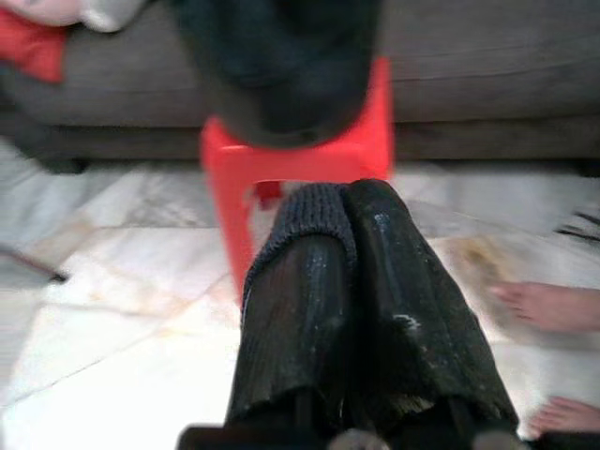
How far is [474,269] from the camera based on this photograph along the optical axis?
2.747ft

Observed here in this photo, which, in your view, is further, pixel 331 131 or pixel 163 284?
pixel 163 284

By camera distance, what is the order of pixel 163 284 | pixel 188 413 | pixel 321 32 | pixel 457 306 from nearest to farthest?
1. pixel 457 306
2. pixel 321 32
3. pixel 188 413
4. pixel 163 284

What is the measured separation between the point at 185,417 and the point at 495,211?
2.718ft

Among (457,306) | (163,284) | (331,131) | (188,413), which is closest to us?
(457,306)

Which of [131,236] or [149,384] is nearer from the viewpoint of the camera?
[149,384]

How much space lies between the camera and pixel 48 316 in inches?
35.26

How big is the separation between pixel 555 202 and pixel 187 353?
36.69 inches

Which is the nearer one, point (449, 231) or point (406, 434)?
point (406, 434)

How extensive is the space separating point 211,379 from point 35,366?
15.98 inches

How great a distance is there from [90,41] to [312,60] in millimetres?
751

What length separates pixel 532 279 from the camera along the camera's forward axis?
0.813 meters

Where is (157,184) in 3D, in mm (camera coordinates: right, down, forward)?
(-431, -109, 1133)

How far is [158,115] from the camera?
89.7cm

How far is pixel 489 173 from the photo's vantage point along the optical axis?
0.996m

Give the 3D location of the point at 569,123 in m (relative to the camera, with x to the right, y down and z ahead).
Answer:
(0.588, -0.213, 0.826)

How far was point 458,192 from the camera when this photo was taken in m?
0.969

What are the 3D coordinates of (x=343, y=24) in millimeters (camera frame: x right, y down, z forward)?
(34, -155, 300)

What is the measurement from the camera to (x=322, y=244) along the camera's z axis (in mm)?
64

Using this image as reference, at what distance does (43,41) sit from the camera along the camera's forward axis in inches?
32.34

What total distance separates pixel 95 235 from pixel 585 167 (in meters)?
1.287

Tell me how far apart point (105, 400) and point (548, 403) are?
2.778 feet

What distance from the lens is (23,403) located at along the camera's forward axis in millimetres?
780
